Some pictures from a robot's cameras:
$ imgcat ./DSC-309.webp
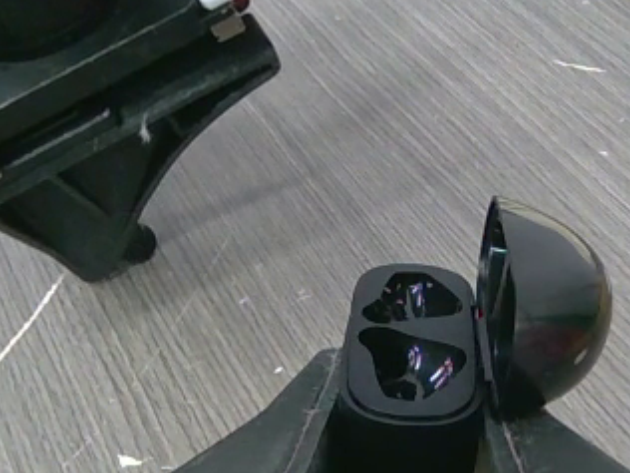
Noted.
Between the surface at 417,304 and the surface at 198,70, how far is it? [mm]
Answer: roughly 132 millimetres
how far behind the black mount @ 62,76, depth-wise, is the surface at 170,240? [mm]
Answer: roughly 106 millimetres
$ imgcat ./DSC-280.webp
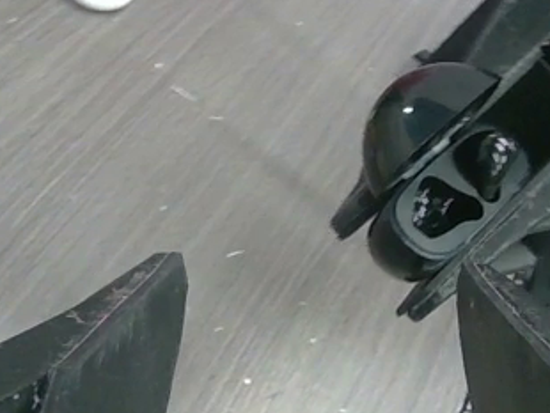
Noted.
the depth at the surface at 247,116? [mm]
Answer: roughly 471 millimetres
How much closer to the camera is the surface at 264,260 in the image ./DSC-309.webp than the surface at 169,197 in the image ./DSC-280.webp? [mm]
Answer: 109 millimetres
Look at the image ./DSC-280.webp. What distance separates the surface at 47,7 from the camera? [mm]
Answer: roughly 446 millimetres
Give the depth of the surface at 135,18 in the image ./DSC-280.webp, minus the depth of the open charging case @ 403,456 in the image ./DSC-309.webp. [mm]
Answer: 363 millimetres
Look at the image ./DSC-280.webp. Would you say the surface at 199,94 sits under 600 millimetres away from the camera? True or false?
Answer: true
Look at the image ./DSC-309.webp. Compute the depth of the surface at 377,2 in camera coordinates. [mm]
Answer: roughly 421 millimetres
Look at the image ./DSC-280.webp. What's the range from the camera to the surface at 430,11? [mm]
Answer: roughly 596 millimetres
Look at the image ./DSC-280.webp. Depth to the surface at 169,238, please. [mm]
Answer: roughly 412 millimetres
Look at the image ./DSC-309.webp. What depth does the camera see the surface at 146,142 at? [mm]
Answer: roughly 263 millimetres
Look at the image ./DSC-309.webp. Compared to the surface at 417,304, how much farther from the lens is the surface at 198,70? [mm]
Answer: roughly 106 millimetres
